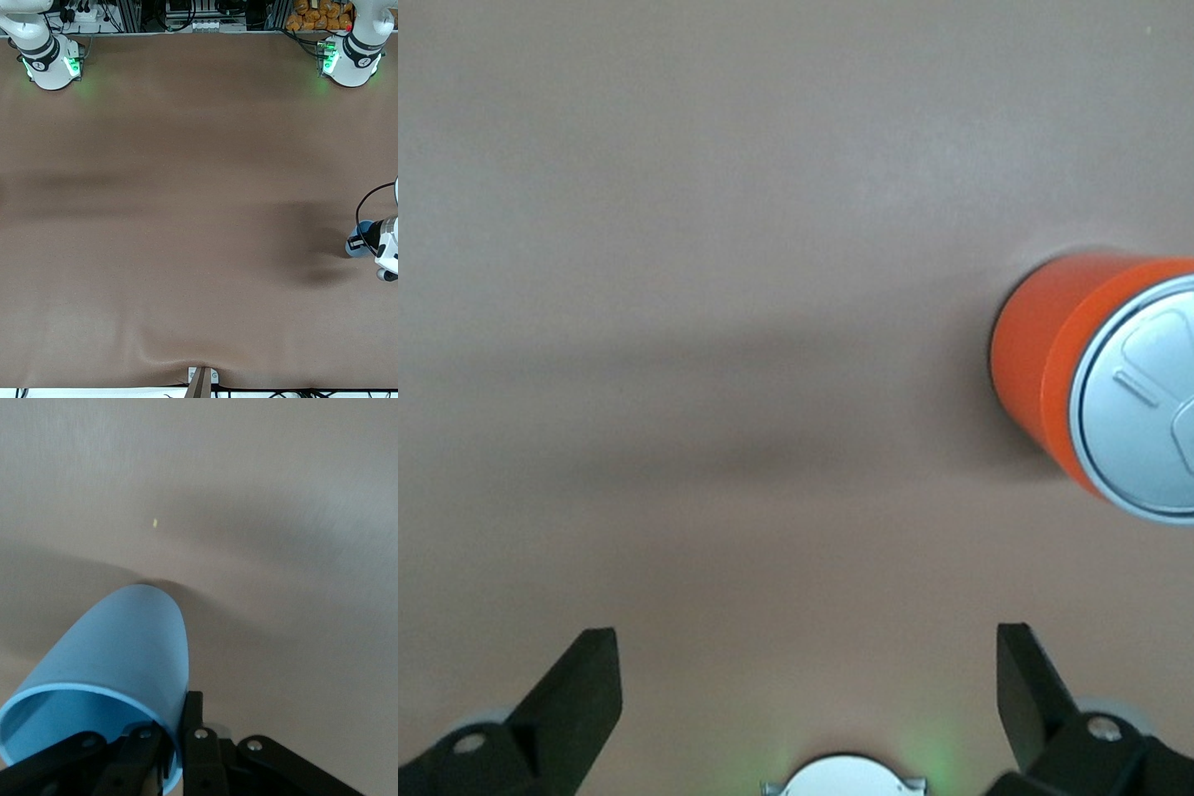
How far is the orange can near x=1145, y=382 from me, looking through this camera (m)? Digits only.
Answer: 0.383
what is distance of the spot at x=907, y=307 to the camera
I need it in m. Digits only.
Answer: 0.590
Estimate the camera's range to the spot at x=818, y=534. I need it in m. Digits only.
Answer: 0.653
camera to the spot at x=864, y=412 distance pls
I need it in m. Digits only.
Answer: 0.617
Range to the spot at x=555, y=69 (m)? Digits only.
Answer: 0.571
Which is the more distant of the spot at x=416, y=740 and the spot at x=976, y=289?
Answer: spot at x=416, y=740
